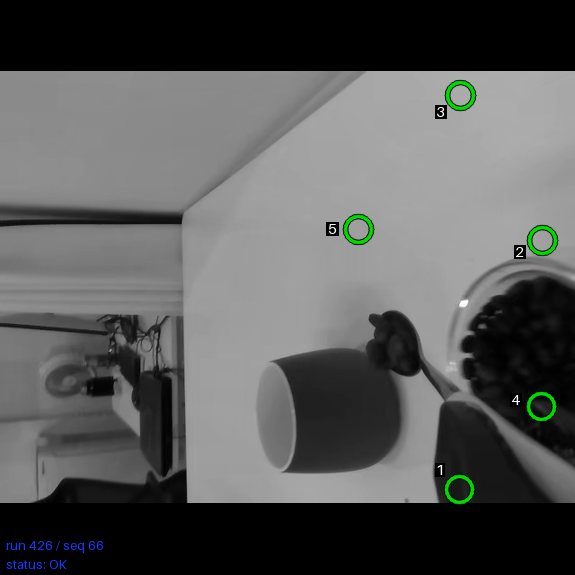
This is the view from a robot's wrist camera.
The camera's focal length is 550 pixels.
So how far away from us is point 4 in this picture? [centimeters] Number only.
12
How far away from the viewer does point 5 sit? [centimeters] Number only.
46
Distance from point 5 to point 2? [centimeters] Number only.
18
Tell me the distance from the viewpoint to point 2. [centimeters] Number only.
29
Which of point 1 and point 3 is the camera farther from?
point 3
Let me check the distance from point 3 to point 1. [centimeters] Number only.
30
